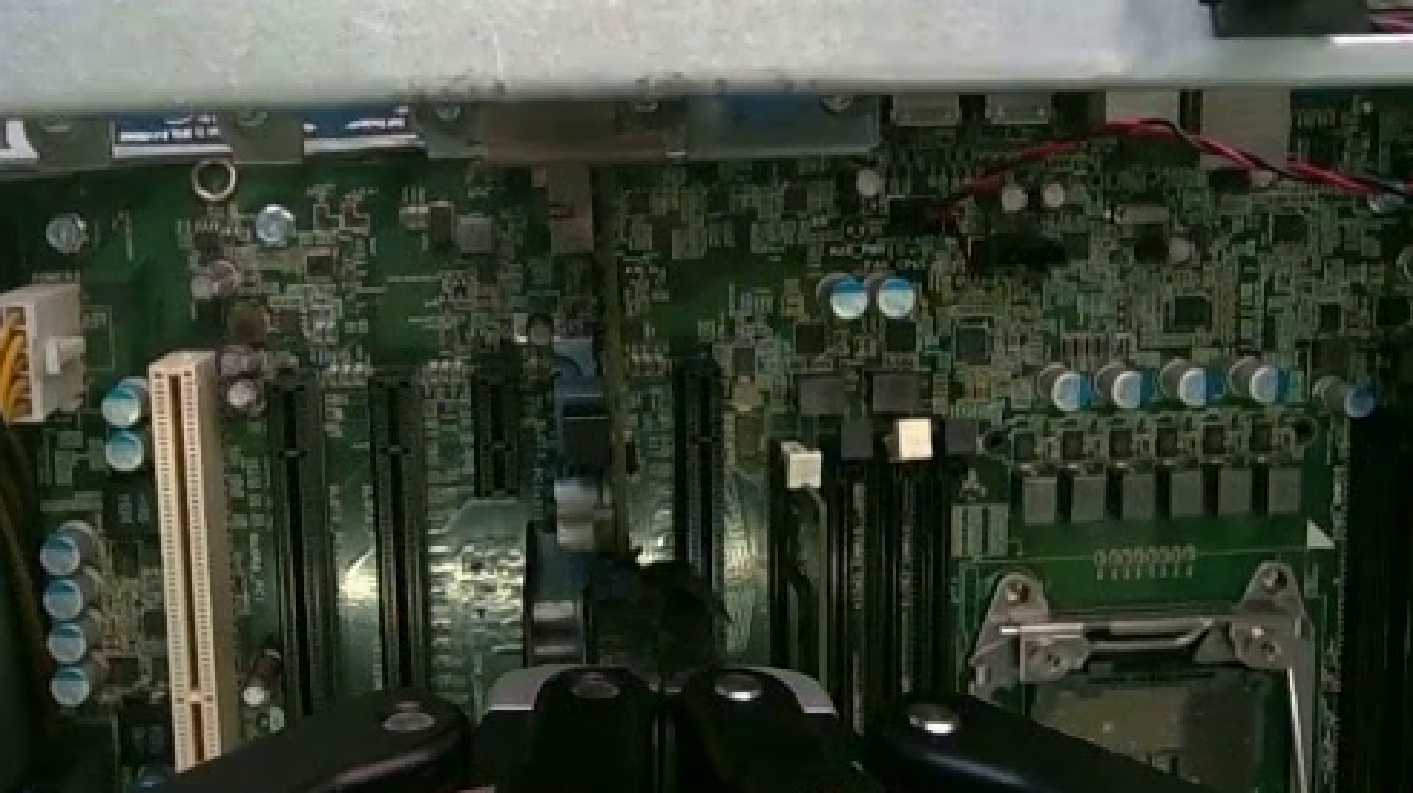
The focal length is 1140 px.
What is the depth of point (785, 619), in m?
0.236
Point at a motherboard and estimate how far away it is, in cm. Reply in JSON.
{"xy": [986, 397], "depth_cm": 23.4}
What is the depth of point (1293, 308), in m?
0.235
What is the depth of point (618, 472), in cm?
17.9
